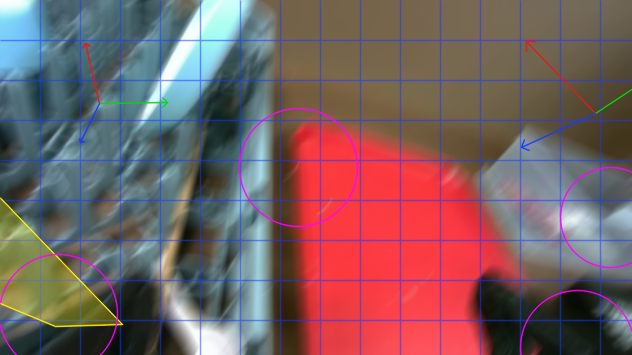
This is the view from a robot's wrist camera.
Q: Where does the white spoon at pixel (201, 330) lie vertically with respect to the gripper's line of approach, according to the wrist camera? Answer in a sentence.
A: Looking through the wrist camera, the vertical separation between the gripper's forward line and the white spoon at pixel (201, 330) is 2.9 inches down.
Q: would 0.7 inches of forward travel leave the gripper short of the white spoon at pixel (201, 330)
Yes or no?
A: yes
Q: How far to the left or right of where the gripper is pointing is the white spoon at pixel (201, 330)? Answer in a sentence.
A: The left/right displacement of the white spoon at pixel (201, 330) relative to the tool tip is 2.3 inches left.
